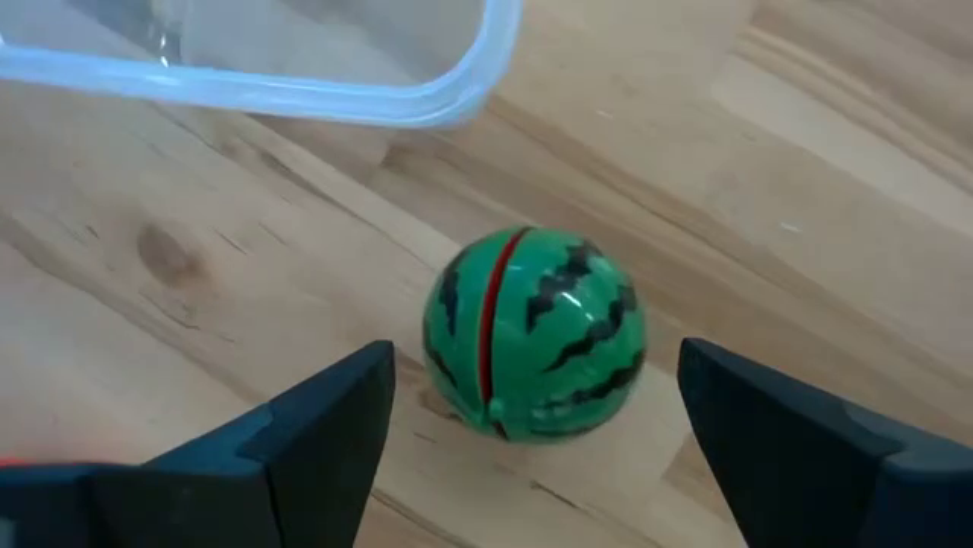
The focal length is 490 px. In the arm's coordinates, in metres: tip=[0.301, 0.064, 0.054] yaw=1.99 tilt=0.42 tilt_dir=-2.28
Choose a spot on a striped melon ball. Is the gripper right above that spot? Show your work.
Striped melon ball: at (531, 331)
Where the gripper would land: (543, 354)
Gap right in the image ≈ -0.003 m
Gap up in the image ≈ 0.006 m
Image right, in the arm's axes = (cos(yaw), sin(yaw)) = (cos(1.99), sin(1.99)) = (-0.407, 0.913)
Image up, in the arm's axes = (-sin(yaw), cos(yaw)) = (-0.913, -0.407)
Move = gap right * image right + gap up * image up = -0.003 * (-0.407, 0.913) + 0.006 * (-0.913, -0.407) = (-0.004, -0.005) m
Target = tip + move = (0.301, 0.064) + (-0.004, -0.005) = (0.297, 0.059) m
Length of the move = sqrt((-0.004)^2 + (-0.005)^2) = 0.006 m
Lined up (within 0.02 m)? 0.006 < 0.02, so yes
